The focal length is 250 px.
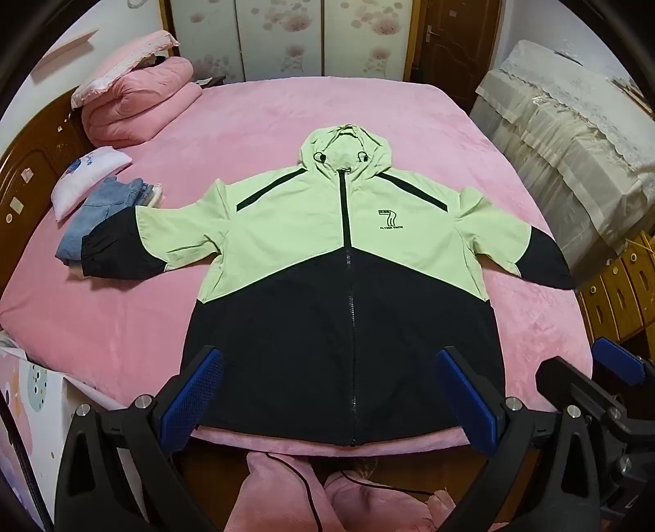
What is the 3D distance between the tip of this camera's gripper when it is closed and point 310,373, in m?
0.244

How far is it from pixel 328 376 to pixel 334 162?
19.27 inches

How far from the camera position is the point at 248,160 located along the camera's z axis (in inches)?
25.62

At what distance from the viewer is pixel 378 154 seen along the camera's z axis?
1.986 feet

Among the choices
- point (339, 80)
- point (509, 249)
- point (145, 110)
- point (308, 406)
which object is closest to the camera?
point (308, 406)

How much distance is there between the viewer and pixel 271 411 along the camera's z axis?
0.323 m

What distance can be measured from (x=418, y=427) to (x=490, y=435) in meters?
0.300

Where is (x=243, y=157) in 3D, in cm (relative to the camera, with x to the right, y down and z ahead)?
(-24.9, -36.0, 66.0)

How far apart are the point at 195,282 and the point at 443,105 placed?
124.6 centimetres

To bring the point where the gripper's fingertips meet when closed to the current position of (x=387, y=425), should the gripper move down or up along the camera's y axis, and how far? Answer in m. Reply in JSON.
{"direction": "down", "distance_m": 0.168}

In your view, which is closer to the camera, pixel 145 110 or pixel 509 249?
pixel 509 249

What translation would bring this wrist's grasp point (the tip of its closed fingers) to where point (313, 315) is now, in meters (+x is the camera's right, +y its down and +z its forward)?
(-0.022, 0.020, 0.264)

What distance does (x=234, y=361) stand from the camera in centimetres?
35.7

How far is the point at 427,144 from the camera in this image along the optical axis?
0.690 meters

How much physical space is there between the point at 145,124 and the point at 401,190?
1.138m

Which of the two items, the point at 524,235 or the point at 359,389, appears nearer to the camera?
the point at 359,389

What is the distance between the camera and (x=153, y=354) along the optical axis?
1.188 ft

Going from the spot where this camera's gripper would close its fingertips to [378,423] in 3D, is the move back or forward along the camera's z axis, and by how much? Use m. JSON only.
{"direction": "forward", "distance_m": 0.183}

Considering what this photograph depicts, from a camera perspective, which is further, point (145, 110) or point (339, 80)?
point (339, 80)

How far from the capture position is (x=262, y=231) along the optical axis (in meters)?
0.478

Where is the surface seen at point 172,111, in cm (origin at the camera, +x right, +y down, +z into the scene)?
(-78.1, -84.8, 89.7)

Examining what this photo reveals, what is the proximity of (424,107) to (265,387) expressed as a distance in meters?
1.173

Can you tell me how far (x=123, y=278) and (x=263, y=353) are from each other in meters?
0.356

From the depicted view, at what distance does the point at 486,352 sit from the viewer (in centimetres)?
36.4

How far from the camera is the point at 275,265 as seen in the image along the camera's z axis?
0.438 metres

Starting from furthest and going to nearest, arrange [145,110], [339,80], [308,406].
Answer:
[339,80], [145,110], [308,406]

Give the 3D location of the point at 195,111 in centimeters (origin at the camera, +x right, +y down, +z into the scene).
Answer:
(-64.1, -81.7, 91.5)
